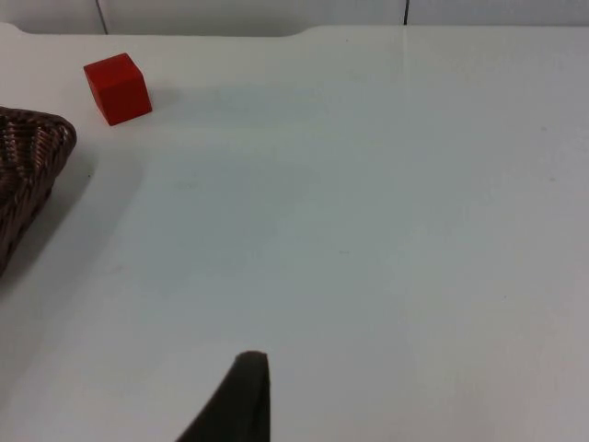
the red cube at pixel (x=118, y=87) observed depth: 58.2 centimeters
pixel (x=416, y=211) depth estimate: 51.7 centimeters
depth of pixel (x=518, y=63): 66.3 centimeters
depth of pixel (x=46, y=18): 75.0 centimeters
